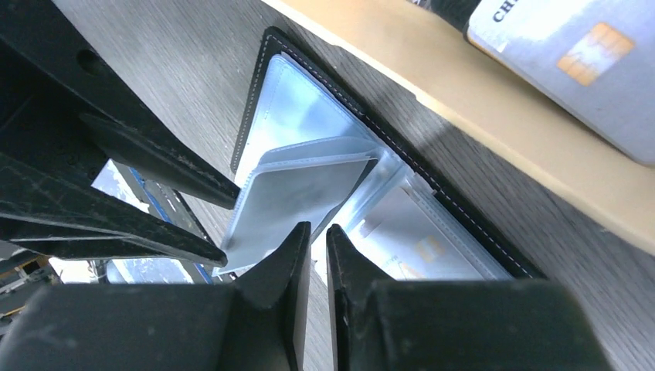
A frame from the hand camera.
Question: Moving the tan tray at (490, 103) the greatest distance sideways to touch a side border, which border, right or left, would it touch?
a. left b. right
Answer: a

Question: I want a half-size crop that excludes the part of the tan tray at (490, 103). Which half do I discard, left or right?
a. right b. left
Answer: a

